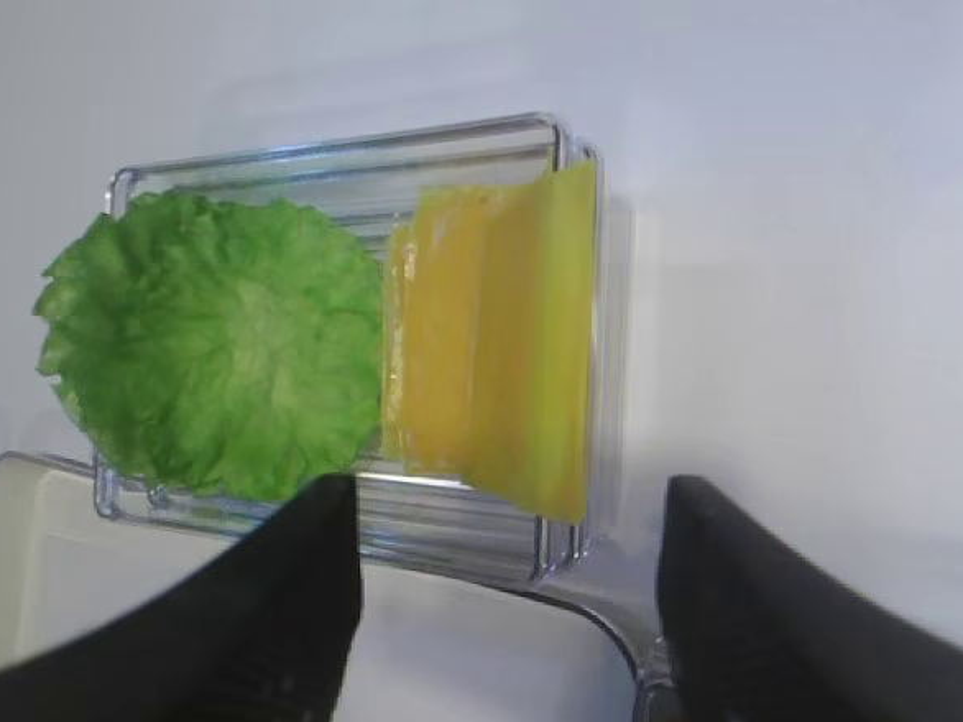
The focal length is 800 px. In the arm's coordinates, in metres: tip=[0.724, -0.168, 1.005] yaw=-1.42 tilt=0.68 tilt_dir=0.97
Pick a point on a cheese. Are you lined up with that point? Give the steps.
Cheese: pixel (490, 361)
Going straight down, the gripper lands at: (761, 476)
Error right in the image ≈ -0.073 m
Error up in the image ≈ 0.037 m
Image right, in the arm's axes = (cos(yaw), sin(yaw)) = (cos(-1.42), sin(-1.42)) = (0.150, -0.989)
Image up, in the arm's axes = (-sin(yaw), cos(yaw)) = (0.989, 0.150)
Move = error right × image right + error up × image up = -0.073 × (0.150, -0.989) + 0.037 × (0.989, 0.150) = (0.026, 0.078) m
Target = tip + move = (0.724, -0.168) + (0.026, 0.078) = (0.750, -0.090) m
Distance to move = √(0.026² + 0.078²) = 0.082 m
Lined up (within 0.02 m)? 0.082 ≥ 0.02, so no
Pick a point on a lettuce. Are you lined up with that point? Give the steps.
Lettuce: pixel (212, 354)
Going straight down, the gripper lands at: (761, 476)
Error right in the image ≈ -0.206 m
Error up in the image ≈ 0.044 m
Image right, in the arm's axes = (cos(yaw), sin(yaw)) = (cos(-1.42), sin(-1.42)) = (0.150, -0.989)
Image up, in the arm's axes = (-sin(yaw), cos(yaw)) = (0.989, 0.150)
Move = error right × image right + error up × image up = -0.206 × (0.150, -0.989) + 0.044 × (0.989, 0.150) = (0.013, 0.210) m
Target = tip + move = (0.724, -0.168) + (0.013, 0.210) = (0.737, 0.042) m
Distance to move = √(0.013² + 0.210²) = 0.210 m
Lined up (within 0.02 m)? 0.210 ≥ 0.02, so no
